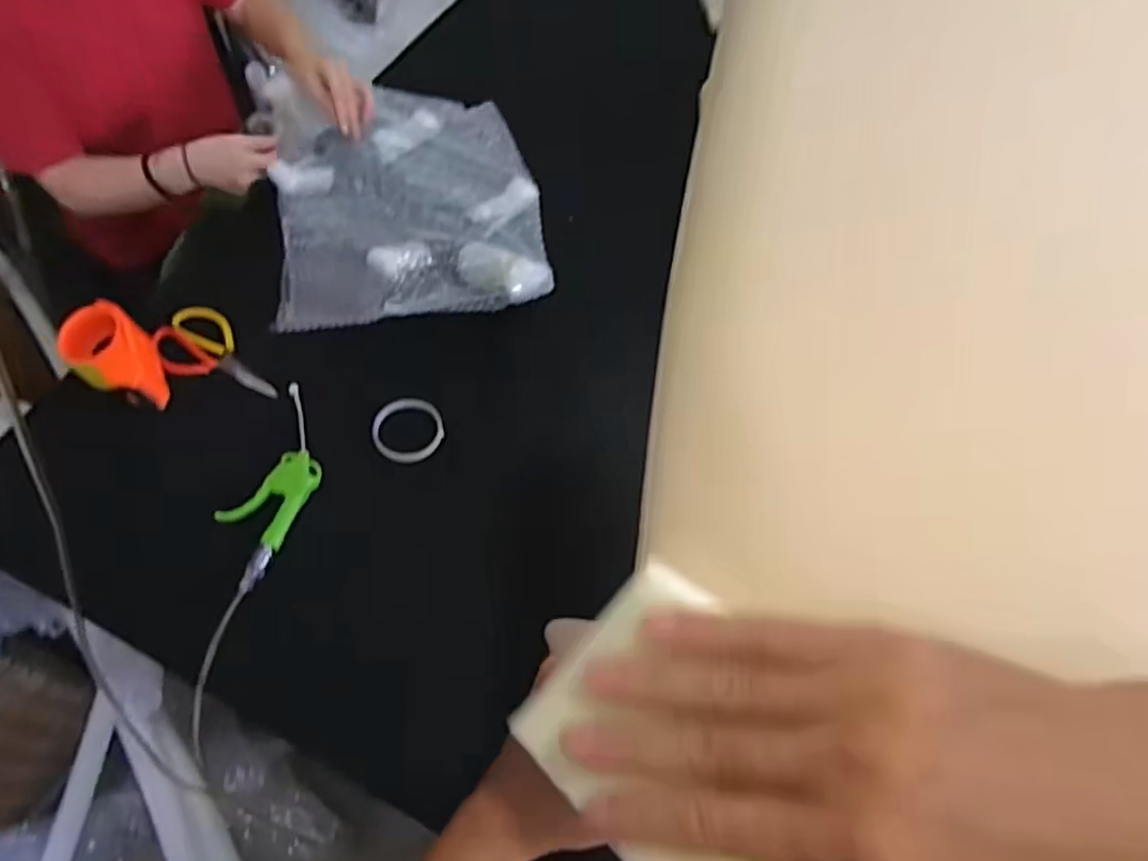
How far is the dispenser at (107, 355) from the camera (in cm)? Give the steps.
Opposite edges: (64, 322), (170, 398)
Real size ≈ 15.9 cm
Size in the image = sqrt((170 - 64)^2 + (398 - 322)^2) = 130 px
Focal length ≈ 700 px
Depth = focal length * real size / size in the image = 700 * 15.9 / 130 = 85.6 cm
